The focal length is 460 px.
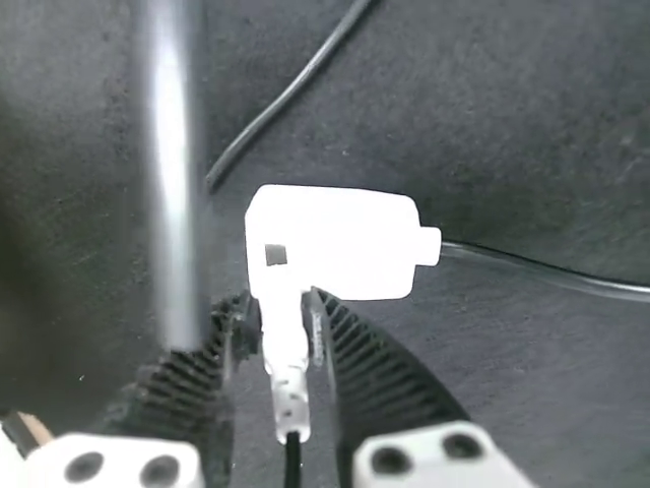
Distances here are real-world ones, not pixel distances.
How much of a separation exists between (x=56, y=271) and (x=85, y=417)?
7.6 cm

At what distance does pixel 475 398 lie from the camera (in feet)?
0.55

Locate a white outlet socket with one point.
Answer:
[335, 243]

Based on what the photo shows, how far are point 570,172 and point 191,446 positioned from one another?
102 mm

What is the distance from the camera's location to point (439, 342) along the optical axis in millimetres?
149

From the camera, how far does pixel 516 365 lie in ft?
0.51

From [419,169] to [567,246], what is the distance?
0.05m

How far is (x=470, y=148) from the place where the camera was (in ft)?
0.36

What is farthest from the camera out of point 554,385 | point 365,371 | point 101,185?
point 554,385

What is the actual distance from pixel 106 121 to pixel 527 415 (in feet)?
0.56

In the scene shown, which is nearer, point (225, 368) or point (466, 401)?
point (225, 368)

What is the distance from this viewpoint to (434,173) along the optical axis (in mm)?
112

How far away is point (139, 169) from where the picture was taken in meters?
0.11

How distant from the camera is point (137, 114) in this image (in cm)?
10.5

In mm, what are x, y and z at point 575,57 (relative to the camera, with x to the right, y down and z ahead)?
(53, -37, 96)

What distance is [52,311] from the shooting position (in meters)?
0.14

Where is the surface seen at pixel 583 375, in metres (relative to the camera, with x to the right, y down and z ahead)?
(0.090, 0.047, 0.157)

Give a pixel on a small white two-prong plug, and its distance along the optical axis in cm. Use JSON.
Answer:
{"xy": [285, 358], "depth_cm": 11.5}

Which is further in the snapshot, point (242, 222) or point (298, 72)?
point (242, 222)
